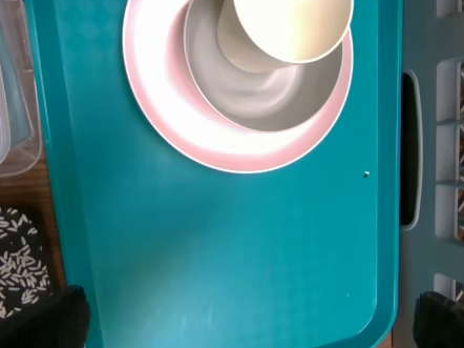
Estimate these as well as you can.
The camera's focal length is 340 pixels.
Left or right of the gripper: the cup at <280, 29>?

Right

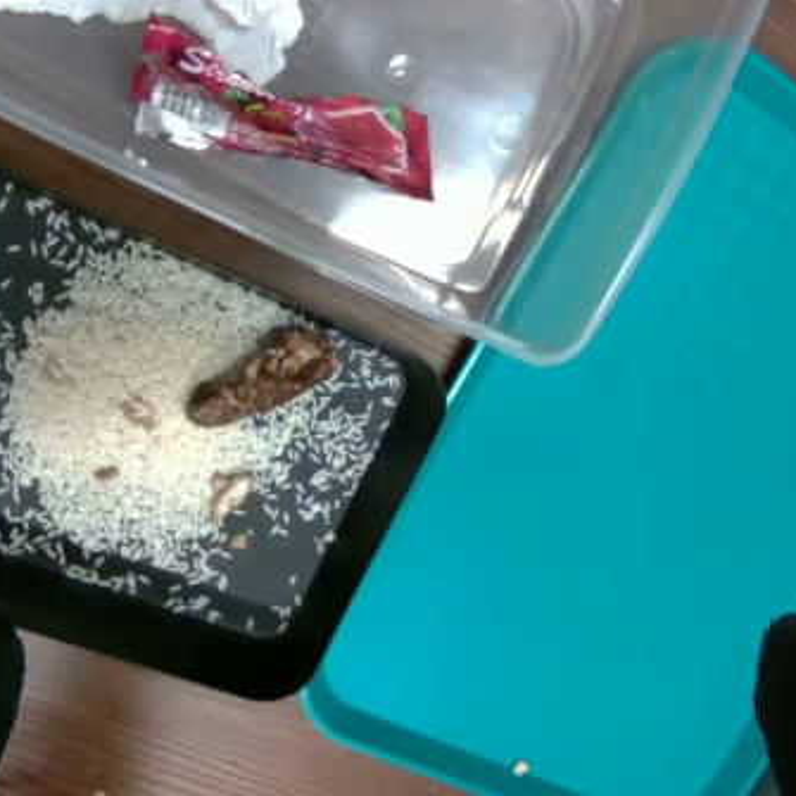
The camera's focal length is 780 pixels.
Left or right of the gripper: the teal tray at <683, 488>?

Right

